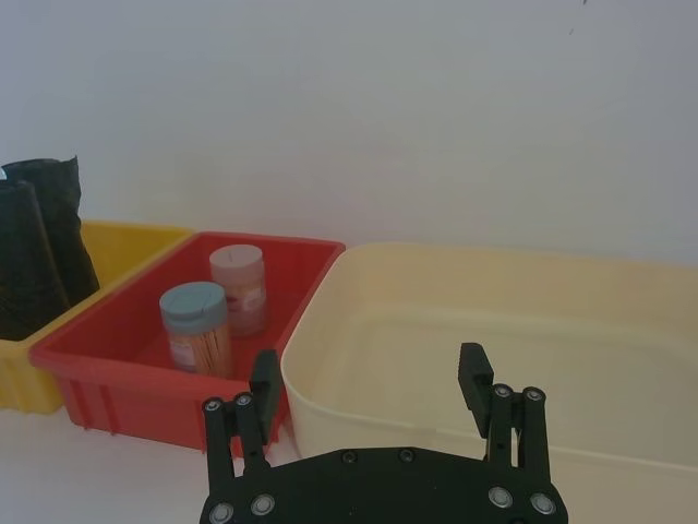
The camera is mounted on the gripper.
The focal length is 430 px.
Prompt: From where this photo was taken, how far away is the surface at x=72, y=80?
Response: 21in.

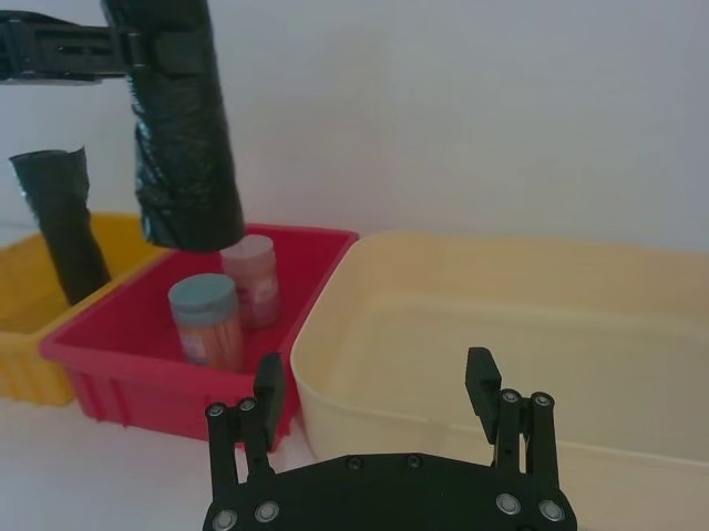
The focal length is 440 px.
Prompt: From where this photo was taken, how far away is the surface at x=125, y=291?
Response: 15in.

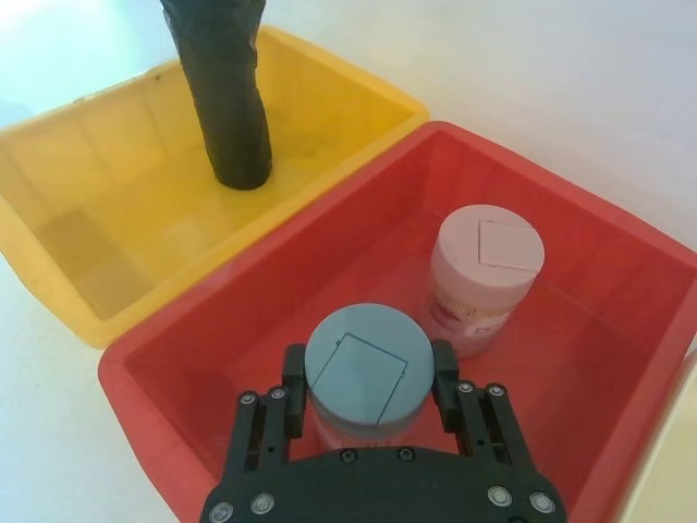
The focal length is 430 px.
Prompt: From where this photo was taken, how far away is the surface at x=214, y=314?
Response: 8in.

